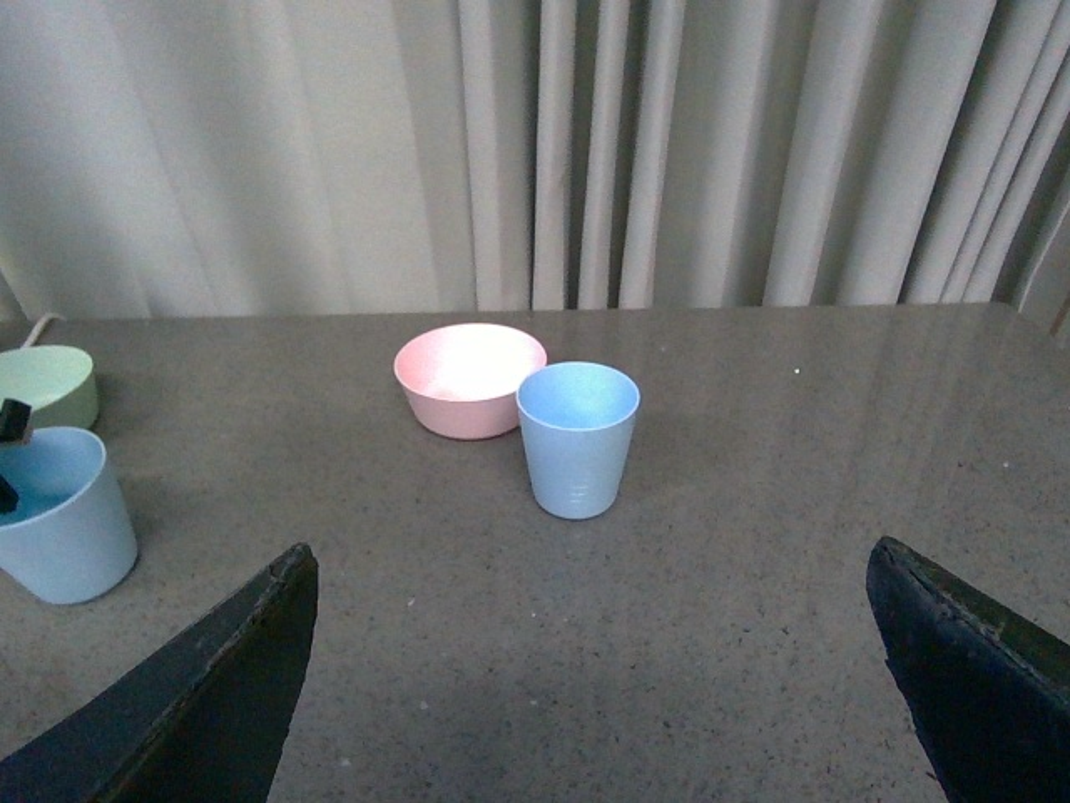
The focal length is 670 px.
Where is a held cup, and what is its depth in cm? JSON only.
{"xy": [66, 517], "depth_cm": 36.5}
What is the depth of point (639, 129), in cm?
59.8
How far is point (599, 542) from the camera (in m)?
0.420
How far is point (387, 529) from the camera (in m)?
0.432
